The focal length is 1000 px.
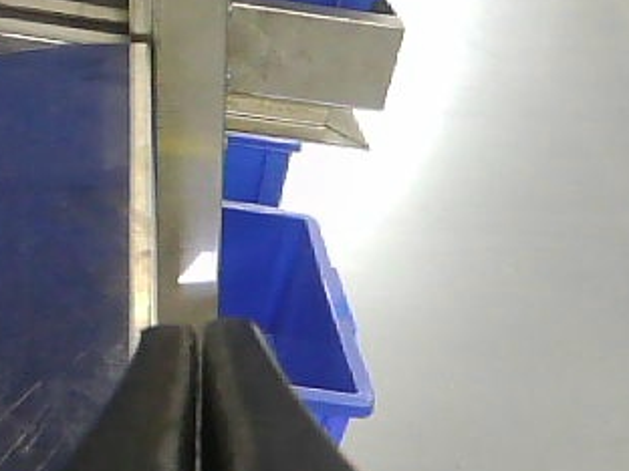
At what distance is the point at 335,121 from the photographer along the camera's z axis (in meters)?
0.78

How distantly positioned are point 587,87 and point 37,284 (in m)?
2.45

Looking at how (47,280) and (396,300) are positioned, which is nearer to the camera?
(47,280)

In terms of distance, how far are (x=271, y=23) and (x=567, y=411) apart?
1.06 meters

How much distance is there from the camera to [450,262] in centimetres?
191.9

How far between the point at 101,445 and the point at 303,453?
0.02 m

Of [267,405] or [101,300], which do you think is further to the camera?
[101,300]

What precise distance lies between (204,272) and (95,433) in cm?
63.5

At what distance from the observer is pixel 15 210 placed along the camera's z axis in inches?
17.42

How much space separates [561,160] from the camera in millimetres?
2310

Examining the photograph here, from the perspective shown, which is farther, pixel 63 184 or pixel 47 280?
pixel 63 184

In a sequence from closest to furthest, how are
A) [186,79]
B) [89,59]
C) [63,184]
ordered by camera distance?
[63,184]
[89,59]
[186,79]

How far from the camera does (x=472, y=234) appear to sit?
2009 millimetres

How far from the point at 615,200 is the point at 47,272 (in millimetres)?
1916

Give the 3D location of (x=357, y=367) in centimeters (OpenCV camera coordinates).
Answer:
(4.3, 13.4, 105.3)

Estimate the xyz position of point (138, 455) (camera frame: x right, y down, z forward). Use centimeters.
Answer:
(-1.5, 1.9, 8.6)

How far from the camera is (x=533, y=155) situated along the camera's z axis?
7.613 ft

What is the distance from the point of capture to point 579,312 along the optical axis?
5.950 feet

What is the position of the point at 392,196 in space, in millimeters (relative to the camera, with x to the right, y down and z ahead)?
(161, -83, 2118)

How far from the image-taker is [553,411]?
1.59m

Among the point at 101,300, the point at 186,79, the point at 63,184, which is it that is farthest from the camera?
the point at 186,79

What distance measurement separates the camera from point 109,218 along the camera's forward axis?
0.45 meters

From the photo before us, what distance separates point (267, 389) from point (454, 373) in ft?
5.15
